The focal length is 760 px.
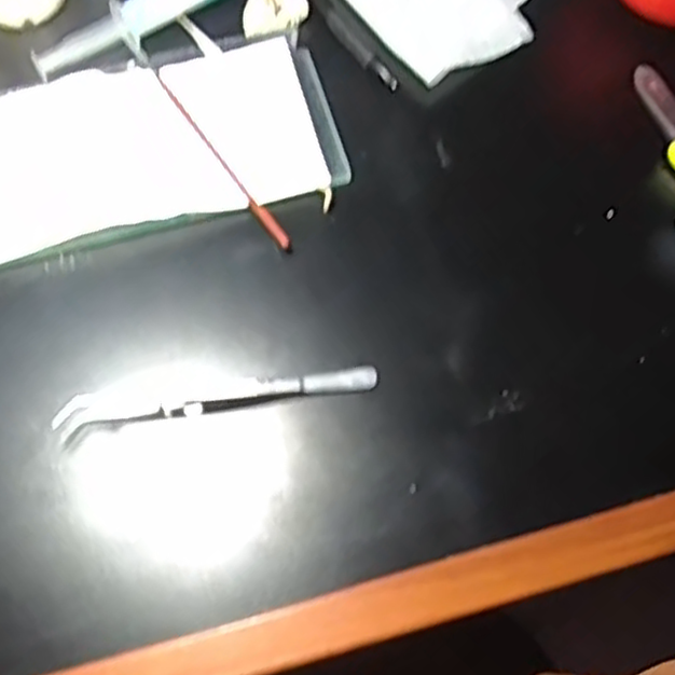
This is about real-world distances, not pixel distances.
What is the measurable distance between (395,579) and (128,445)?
136mm

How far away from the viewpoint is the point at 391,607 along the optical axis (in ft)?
1.027

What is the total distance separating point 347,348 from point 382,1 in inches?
8.15

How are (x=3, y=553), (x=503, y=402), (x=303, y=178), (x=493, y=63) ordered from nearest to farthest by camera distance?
(x=3, y=553), (x=503, y=402), (x=303, y=178), (x=493, y=63)

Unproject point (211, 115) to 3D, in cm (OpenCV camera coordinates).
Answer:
(-6.7, -11.3, 41.4)

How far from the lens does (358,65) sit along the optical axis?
1.420 ft

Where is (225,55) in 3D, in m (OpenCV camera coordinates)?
(-0.061, -0.148, 0.428)

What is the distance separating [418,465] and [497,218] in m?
0.142

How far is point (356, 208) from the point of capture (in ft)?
1.321

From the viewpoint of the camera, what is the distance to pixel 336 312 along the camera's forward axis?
37.8 centimetres

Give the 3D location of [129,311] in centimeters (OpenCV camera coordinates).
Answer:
(-10.2, -1.2, 37.1)

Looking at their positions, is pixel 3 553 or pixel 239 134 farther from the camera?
pixel 239 134

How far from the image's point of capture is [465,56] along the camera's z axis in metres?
0.439

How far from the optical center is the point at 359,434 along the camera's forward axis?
1.139ft

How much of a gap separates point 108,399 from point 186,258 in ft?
0.270

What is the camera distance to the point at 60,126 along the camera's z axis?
1.338 feet

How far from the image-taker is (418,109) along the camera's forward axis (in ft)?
1.408

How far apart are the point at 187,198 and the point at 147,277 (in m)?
0.047

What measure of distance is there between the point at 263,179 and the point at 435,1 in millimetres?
149

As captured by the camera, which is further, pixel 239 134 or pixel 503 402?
pixel 239 134

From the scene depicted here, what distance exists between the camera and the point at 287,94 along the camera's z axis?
1.380 feet

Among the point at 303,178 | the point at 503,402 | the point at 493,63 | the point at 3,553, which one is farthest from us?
the point at 493,63

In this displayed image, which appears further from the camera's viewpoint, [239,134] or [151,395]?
[239,134]
